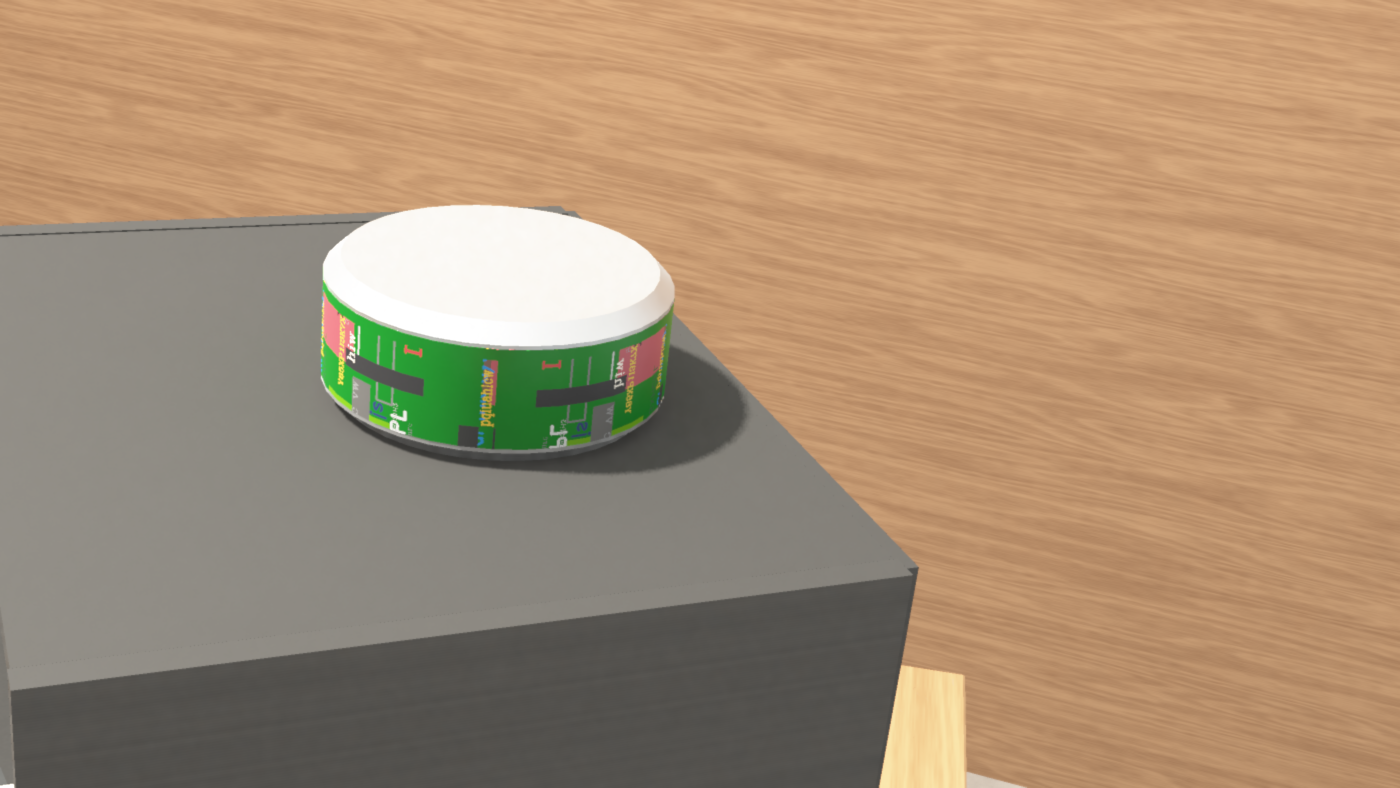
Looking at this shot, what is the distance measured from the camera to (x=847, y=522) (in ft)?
1.392

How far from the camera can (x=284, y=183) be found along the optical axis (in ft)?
8.484

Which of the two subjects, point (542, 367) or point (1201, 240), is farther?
point (1201, 240)

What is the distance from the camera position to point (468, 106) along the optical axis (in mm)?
2460

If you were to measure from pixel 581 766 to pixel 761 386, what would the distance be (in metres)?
2.101

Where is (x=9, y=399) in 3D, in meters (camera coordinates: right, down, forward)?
(-0.161, 0.001, 0.435)

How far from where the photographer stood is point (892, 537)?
98.99 inches

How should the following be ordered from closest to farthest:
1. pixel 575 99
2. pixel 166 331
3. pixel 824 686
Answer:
pixel 824 686
pixel 166 331
pixel 575 99

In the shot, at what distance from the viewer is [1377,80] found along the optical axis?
2116 millimetres

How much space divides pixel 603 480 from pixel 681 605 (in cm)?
5.6

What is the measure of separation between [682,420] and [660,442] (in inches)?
0.57

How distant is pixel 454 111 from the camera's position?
2469mm

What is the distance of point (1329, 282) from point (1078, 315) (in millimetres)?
298

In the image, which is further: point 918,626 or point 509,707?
point 918,626

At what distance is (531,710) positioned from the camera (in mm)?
380

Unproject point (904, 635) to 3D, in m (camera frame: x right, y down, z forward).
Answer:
(0.045, 0.054, 0.416)

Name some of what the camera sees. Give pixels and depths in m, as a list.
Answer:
- can (495, 331): 0.418 m

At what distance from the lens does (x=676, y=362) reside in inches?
19.51
